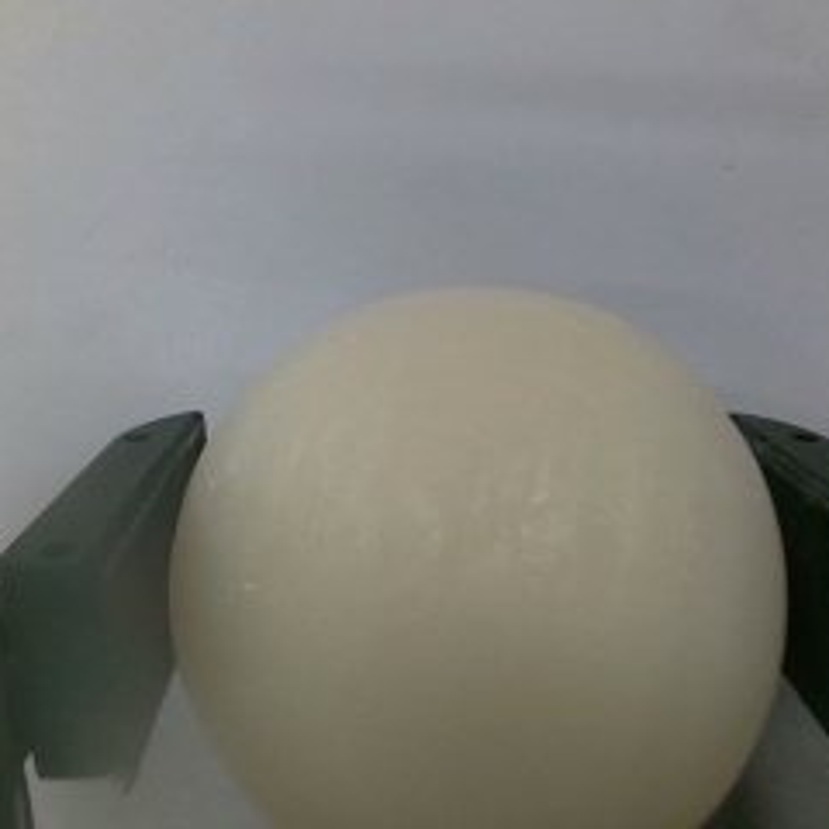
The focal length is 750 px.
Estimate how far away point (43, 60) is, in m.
0.159
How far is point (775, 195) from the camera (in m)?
0.125
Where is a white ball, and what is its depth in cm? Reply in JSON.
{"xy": [481, 561], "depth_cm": 6.5}
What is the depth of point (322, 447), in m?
0.070
